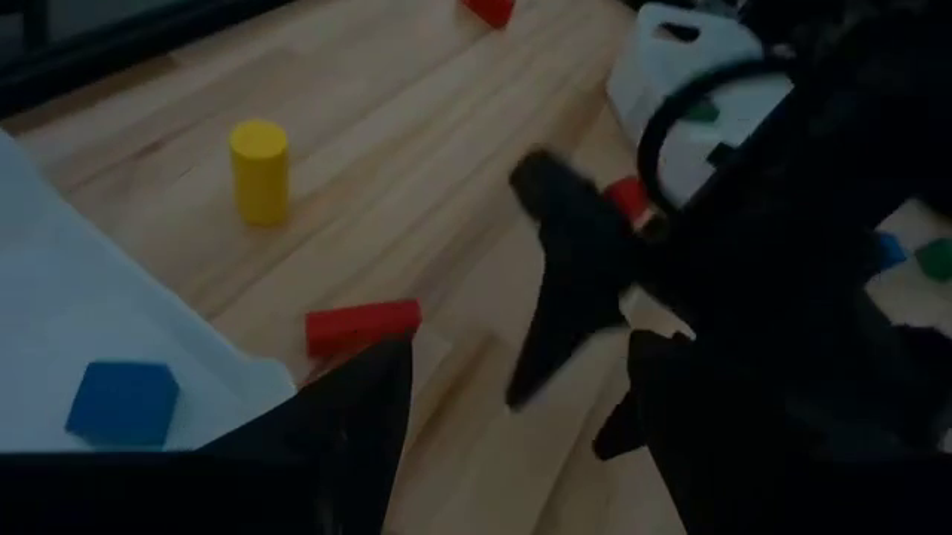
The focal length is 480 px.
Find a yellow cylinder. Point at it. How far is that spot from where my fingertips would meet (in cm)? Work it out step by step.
Where the fingertips would meet: at (523, 356), depth ≈ 11.0 cm
Yellow cylinder: at (259, 138), depth ≈ 26.1 cm
Ahead = object depth − fingertip depth = 26.1 − 11.0 = 15.1 cm
Right of the fingertips ≈ -12.9 cm
Down from the fingertips ≈ -9.2 cm
Distance = √(ahead² + right² + down²) = √(15.1² + (-12.9)² + (-9.2)²) = 21.9 cm
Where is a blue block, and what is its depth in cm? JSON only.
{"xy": [127, 396], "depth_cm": 20.7}
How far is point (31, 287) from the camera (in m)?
0.239
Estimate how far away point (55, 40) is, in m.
0.304
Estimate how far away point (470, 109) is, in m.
0.419
